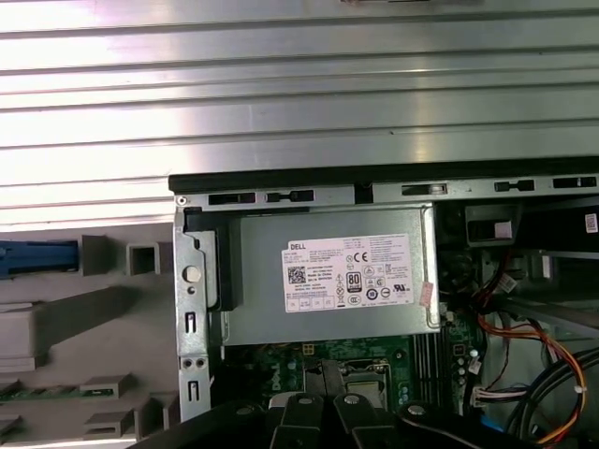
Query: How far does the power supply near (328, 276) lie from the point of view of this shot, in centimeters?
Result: 22.2 centimeters
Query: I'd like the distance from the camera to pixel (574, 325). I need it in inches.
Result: 10.1 inches
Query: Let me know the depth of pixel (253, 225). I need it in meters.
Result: 0.221 meters
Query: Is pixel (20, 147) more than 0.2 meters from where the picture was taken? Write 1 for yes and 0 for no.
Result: 1
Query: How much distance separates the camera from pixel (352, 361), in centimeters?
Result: 35.7 centimeters
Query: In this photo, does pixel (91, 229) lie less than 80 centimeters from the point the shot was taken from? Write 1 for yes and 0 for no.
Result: 1
